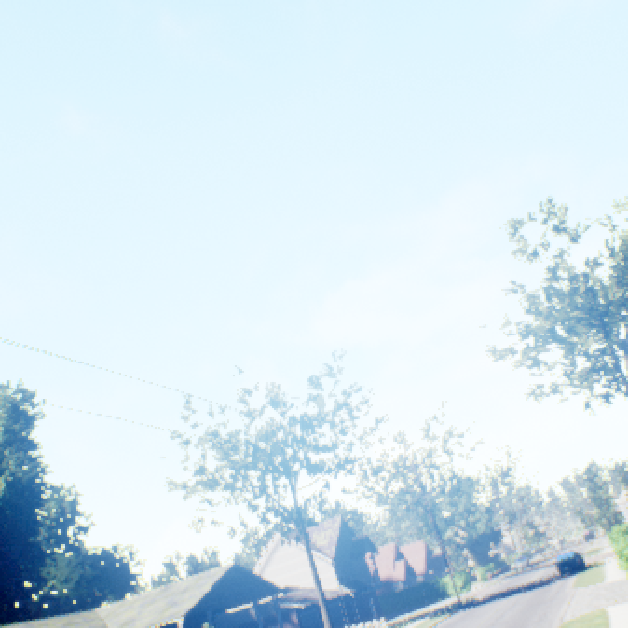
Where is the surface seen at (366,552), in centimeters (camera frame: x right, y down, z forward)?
(589, 2691, 6542)

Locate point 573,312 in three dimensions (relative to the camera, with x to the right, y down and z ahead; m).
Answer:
(16.39, 0.02, 37.40)

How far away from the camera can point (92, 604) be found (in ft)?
254

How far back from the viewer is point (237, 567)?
34.9 metres

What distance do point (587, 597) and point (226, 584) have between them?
19351mm

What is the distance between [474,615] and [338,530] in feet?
95.0

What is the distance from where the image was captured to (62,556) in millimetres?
69424

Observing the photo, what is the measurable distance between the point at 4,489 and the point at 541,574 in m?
47.6

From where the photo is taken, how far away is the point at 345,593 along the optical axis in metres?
56.2

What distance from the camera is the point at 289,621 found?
1937 inches

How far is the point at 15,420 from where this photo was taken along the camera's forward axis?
48782 millimetres

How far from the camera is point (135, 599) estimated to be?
3606 cm

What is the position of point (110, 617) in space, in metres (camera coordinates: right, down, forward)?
(-11.82, 17.84, 34.22)

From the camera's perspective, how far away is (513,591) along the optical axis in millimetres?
45115

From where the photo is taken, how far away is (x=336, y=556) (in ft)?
200

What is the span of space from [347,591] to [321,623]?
5545 mm
